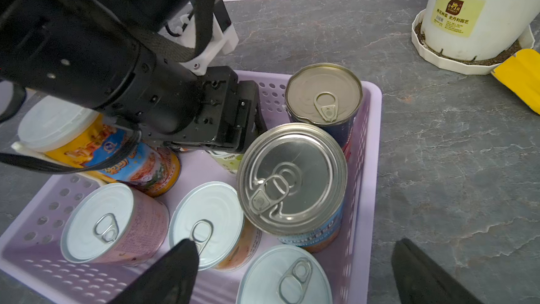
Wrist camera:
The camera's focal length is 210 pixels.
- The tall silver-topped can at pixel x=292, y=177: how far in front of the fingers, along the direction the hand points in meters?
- 0.068 m
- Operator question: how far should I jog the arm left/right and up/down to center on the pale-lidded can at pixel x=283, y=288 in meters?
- 0.008 m to the left, 0.089 m down
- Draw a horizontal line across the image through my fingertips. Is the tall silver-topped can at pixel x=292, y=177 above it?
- yes
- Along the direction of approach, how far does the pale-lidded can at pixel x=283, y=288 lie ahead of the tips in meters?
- 0.035 m
